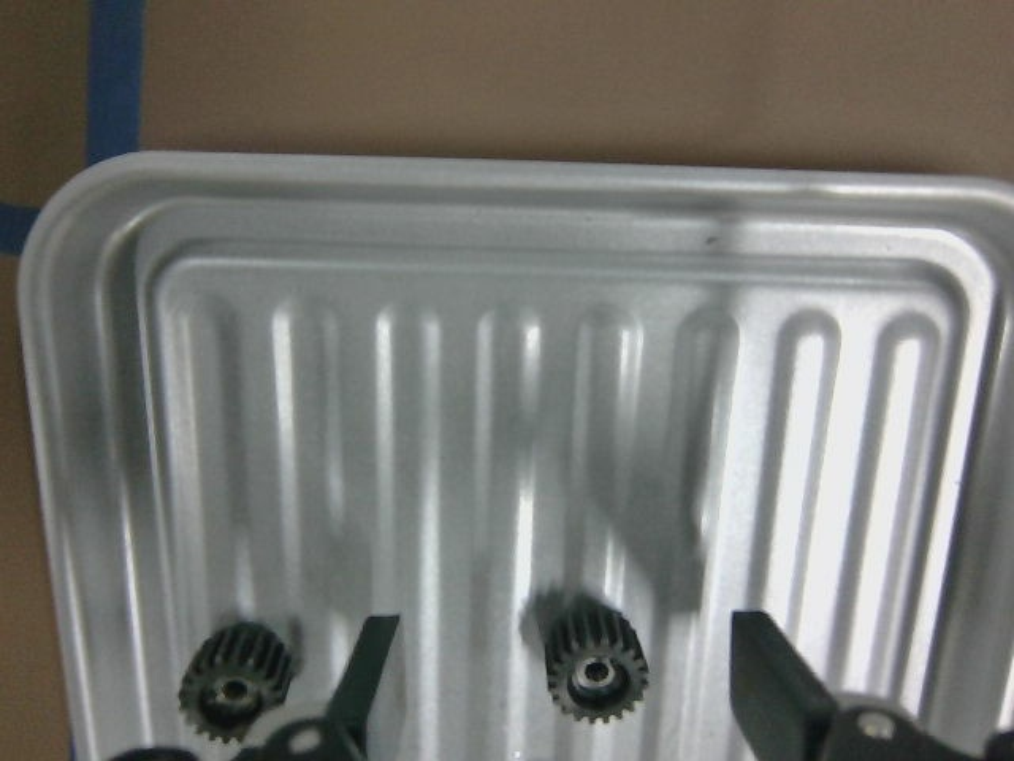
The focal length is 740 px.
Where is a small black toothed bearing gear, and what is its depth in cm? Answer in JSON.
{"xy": [238, 677], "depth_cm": 15.2}
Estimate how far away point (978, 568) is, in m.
0.158
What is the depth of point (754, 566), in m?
0.159
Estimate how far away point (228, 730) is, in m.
0.152
